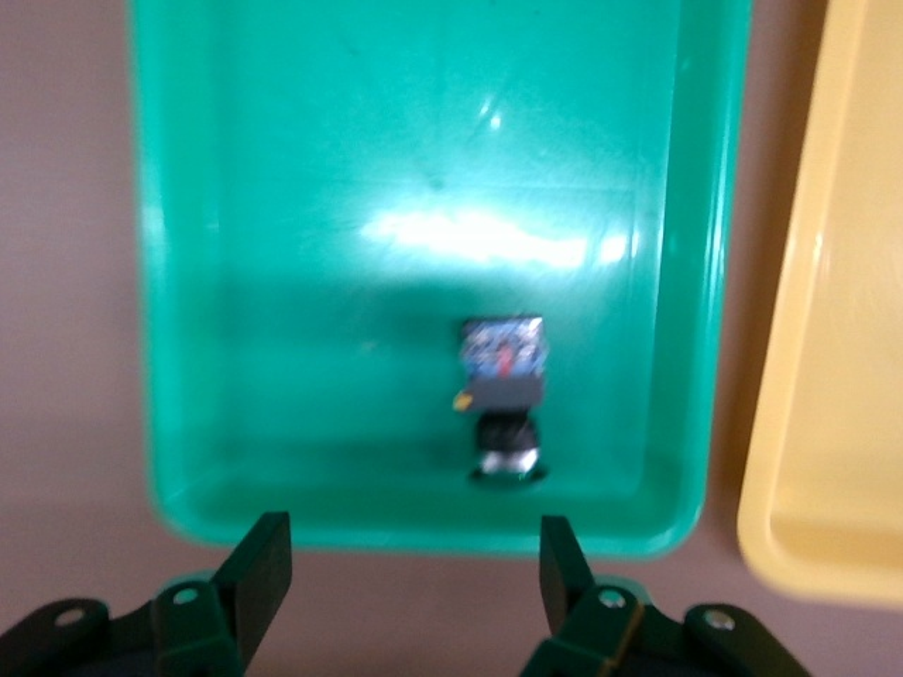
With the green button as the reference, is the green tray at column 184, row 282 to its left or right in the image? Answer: left
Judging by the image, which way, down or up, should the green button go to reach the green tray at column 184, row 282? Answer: up
